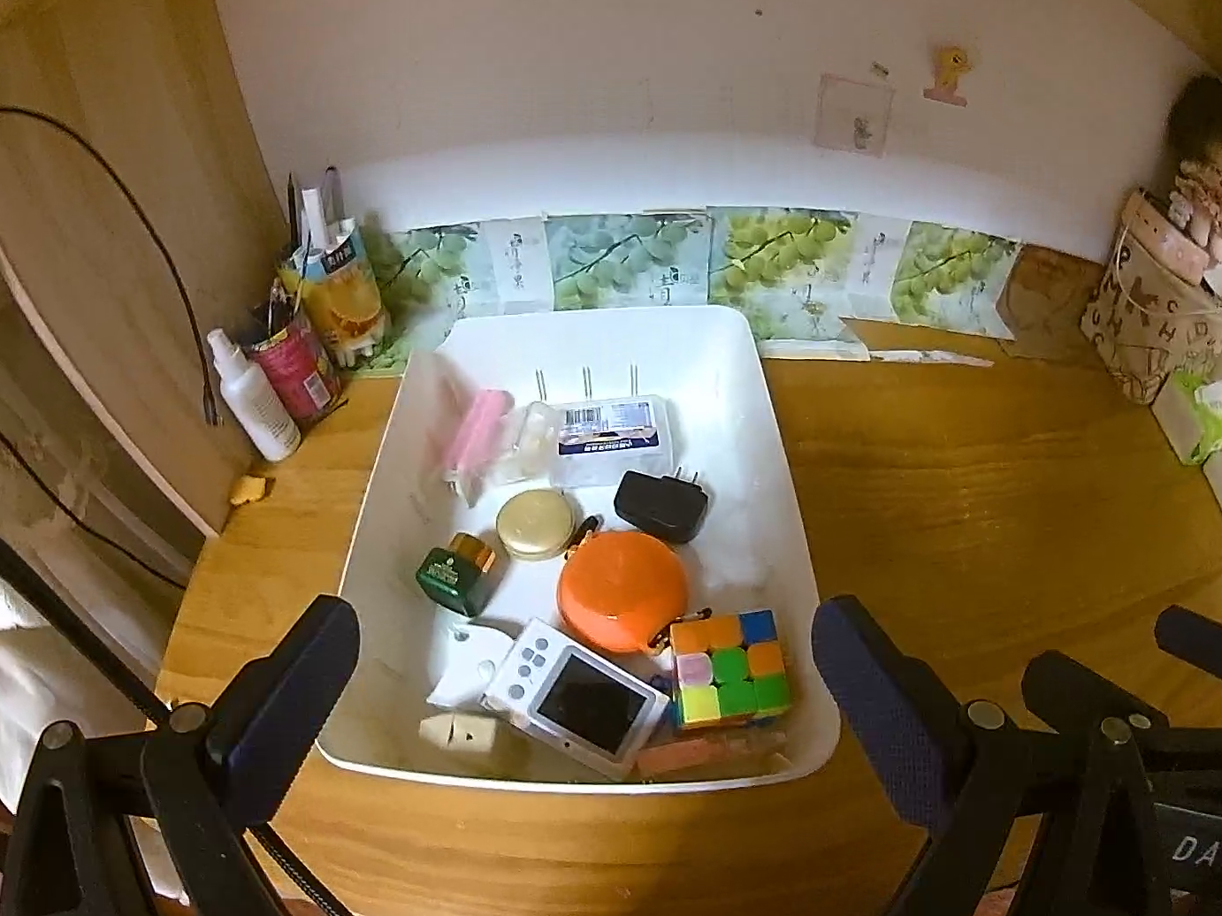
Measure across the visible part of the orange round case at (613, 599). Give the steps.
Real size ≈ 7.3 cm
Endpoints: (580, 639), (662, 542)
Apparent size = √((662 − 580)² + (639 − 542)²) = 127 px
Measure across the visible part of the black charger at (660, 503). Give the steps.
Real size ≈ 6.1 cm
Endpoints: (618, 486), (703, 521)
Apparent size = √((703 − 618)² + (521 − 486)²) = 92 px
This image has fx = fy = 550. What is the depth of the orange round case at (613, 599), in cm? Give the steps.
Distance = focal length × real size / apparent size = 550 × 7.3 / 127 = 31.6 cm
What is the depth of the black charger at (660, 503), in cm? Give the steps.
Distance = focal length × real size / apparent size = 550 × 6.1 / 92 = 36.5 cm
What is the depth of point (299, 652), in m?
0.080
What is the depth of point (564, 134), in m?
0.396
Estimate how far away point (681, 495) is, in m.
0.346
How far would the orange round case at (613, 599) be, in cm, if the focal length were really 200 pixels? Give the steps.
Distance = focal length × real size / apparent size = 200 × 7.3 / 127 = 11.5 cm
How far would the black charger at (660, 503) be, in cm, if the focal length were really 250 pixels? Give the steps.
Distance = focal length × real size / apparent size = 250 × 6.1 / 92 = 16.6 cm
